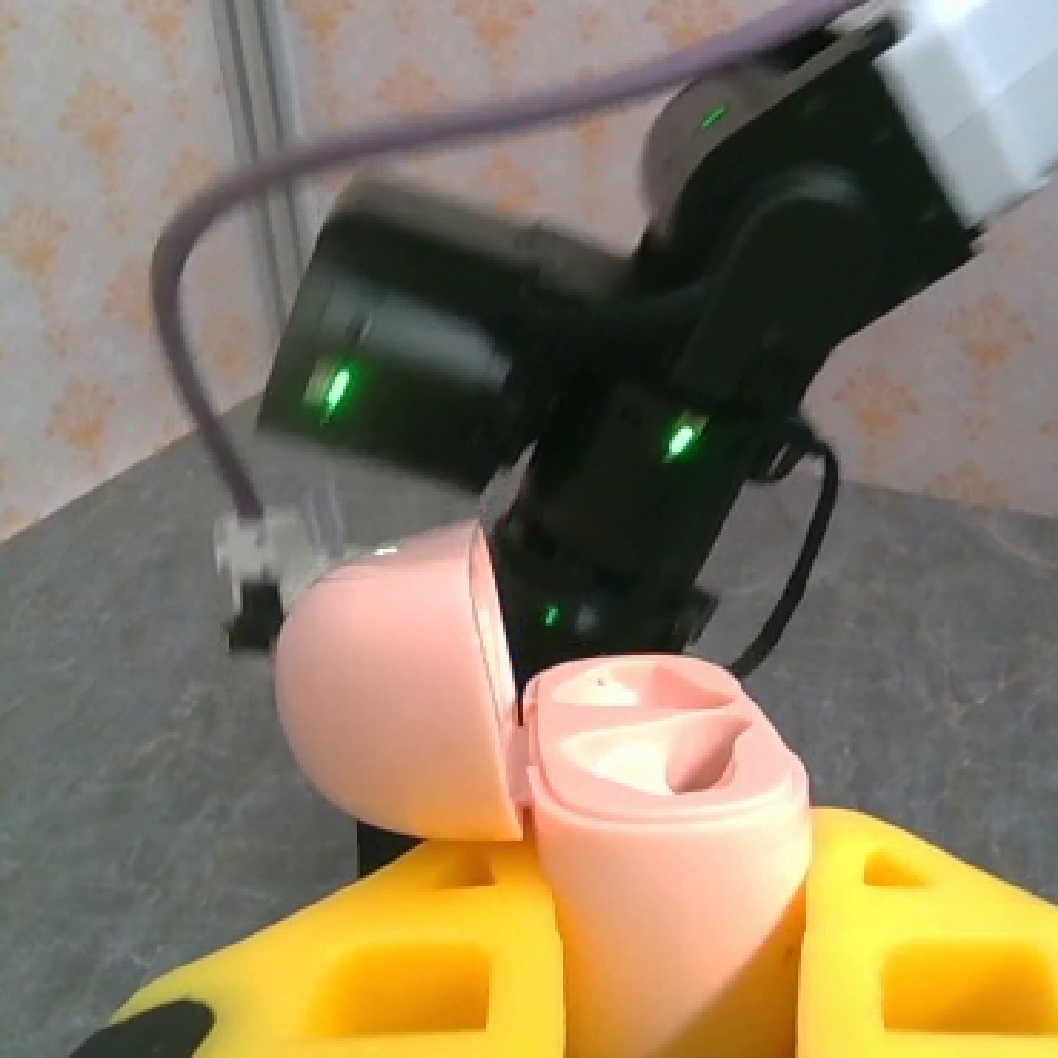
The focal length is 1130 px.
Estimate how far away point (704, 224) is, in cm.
25.4
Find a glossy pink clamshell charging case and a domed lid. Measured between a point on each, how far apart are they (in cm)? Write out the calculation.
Glossy pink clamshell charging case: pixel (656, 850), depth ≈ 7.2 cm
Domed lid: pixel (407, 687), depth ≈ 7.5 cm
Gap across the image ≈ 1.9 cm
Depth gap = 7.5 − 7.2 = 0.3 cm
Straight-line distance = √(gap across the image² + depth gap²) = √(1.9² + 0.3²) = 1.9 cm
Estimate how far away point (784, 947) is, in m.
0.074
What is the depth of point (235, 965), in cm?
6.5
